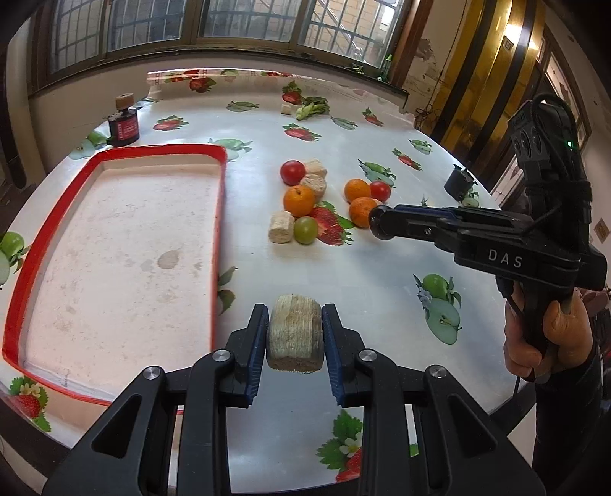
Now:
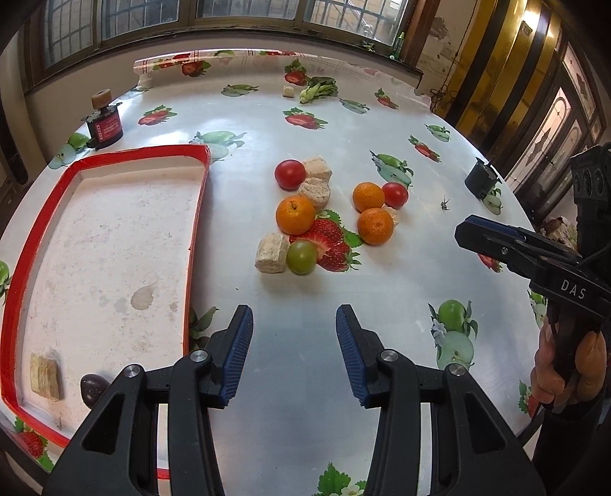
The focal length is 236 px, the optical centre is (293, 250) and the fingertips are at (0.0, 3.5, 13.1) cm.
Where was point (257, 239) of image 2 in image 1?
[268, 217]
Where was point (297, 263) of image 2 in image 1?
[302, 235]
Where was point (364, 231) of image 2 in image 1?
[355, 214]
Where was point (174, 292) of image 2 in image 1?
[198, 255]
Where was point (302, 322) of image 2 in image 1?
[307, 280]
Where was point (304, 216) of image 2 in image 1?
[307, 200]
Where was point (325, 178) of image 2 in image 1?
[322, 175]
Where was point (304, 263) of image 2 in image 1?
[308, 235]
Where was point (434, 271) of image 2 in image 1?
[416, 251]
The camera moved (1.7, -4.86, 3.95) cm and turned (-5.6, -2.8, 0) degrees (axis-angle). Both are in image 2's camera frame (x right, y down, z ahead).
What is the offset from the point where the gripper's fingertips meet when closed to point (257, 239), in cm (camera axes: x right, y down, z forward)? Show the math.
Match in image 1: (268, 217)
Lens distortion: small
Corrected for the turn = (268, 217) rotated by (5.6, 2.8, 0) degrees = (279, 193)
Parallax in y = 193 - 239 = -46 px
Pixels from centre = 193 - 250 = -57 px
Depth = (focal length * move down - pixels from centre * move ahead) / parallax = (236 * (-4.86) - (-57) * 3.95) / (-46) = (-1146.96 - (-225.15)) / (-46) = -921.81 / (-46) = 20.0 cm
Right of the camera = (x - centre x) * depth / focal length = (257 - 293) * 20.0 / 236 = -3.1 cm
Down from the camera = (y - centre y) * depth / focal length = (239 - 250) * 20.0 / 236 = -0.9 cm
From the fingertips = (right, down, depth) - fingertips = (-3.1, -0.9, 20.0) - (0.0, 3.5, 13.1) = (-3.1, -4.4, 6.9) cm
Between the fingers? no
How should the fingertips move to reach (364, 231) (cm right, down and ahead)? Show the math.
Match in image 1: (355, 214)
Lens distortion: small
Corrected for the turn = (355, 214) rotated by (5.6, 2.8, 0) degrees = (369, 189)
Parallax in y = 189 - 231 = -42 px
Pixels from centre = 189 - 250 = -61 px
Depth = (focal length * move down - pixels from centre * move ahead) / parallax = (236 * (-4.86) - (-61) * 3.95) / (-42) = (-1146.96 - (-240.95)) / (-42) = -906.01 / (-42) = 21.6 cm
Right of the camera ~ 6.8 cm
Down from the camera ~ -1.8 cm
From the fingertips = (right, down, depth) - fingertips = (6.8, -1.8, 21.6) - (0.0, 3.5, 13.1) = (6.8, -5.3, 8.5) cm
Between the fingers? no
